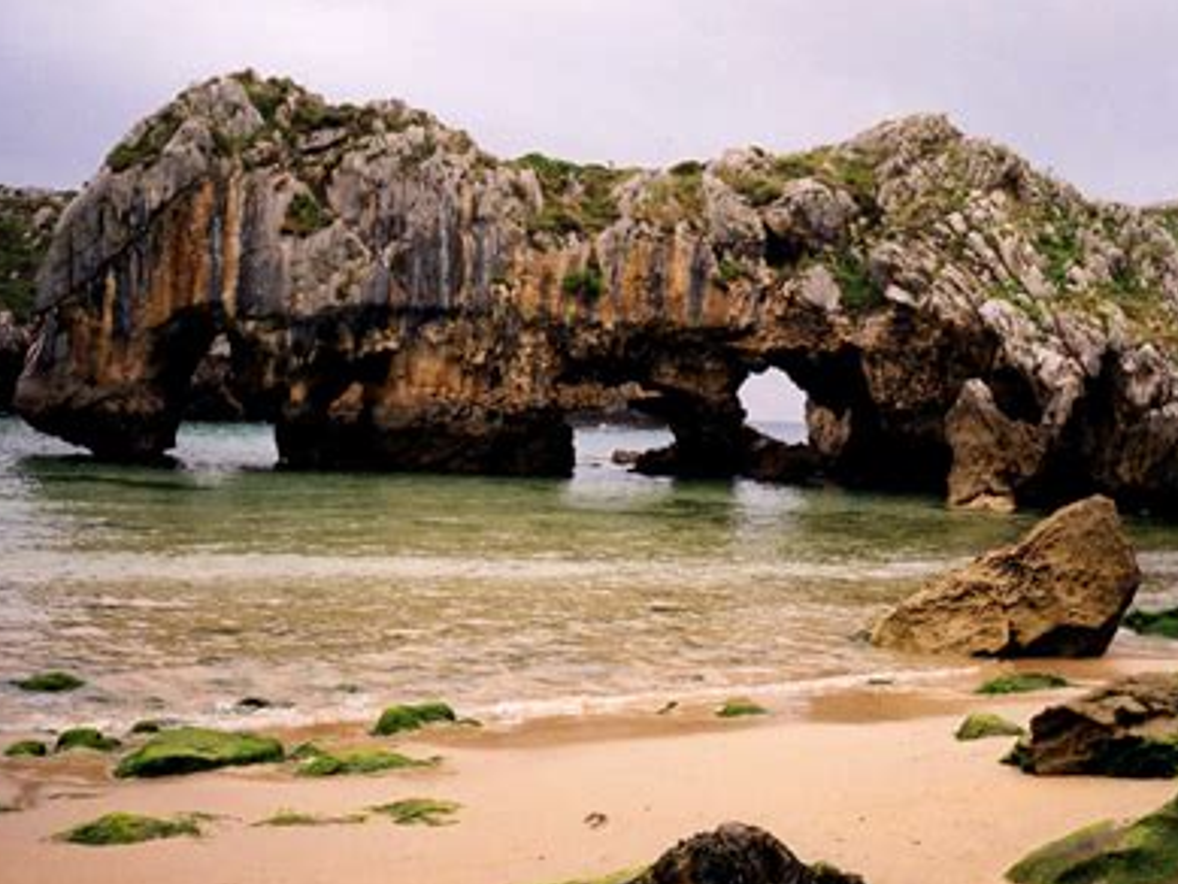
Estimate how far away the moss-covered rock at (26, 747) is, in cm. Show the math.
Edges: (4, 749), (49, 749)
Actual size ≈ 33.4 cm
Apparent size = 49 - 4 = 45 px
Focal length ≈ 1310 px
Distance from the camera = focal length * actual size / apparent size = 1310 * 33.4 / 45 = 972.3 cm
